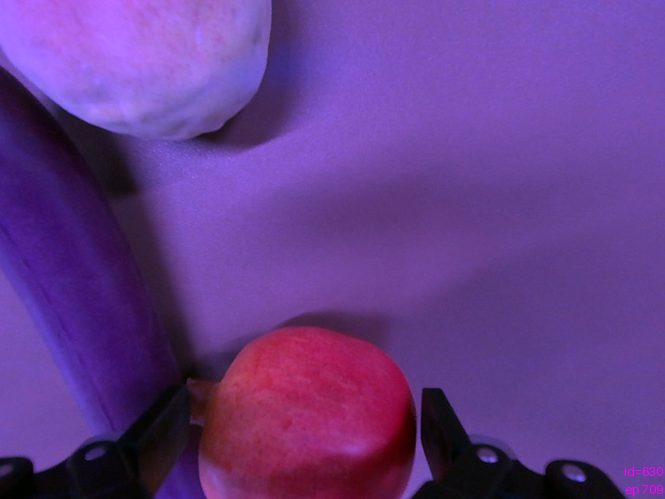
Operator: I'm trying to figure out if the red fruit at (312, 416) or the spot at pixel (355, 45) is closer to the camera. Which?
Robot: the red fruit at (312, 416)
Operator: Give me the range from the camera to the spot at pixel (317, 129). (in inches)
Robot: about 6.3 inches
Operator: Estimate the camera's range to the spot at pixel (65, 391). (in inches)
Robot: about 7.3 inches
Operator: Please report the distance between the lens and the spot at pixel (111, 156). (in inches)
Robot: about 6.3 inches
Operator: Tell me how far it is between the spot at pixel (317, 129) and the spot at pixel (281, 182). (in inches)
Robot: about 1.0 inches
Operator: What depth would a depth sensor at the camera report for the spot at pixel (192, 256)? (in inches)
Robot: about 6.7 inches
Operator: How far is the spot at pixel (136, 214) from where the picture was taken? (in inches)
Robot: about 6.6 inches
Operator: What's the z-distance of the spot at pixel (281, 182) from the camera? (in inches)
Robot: about 6.5 inches
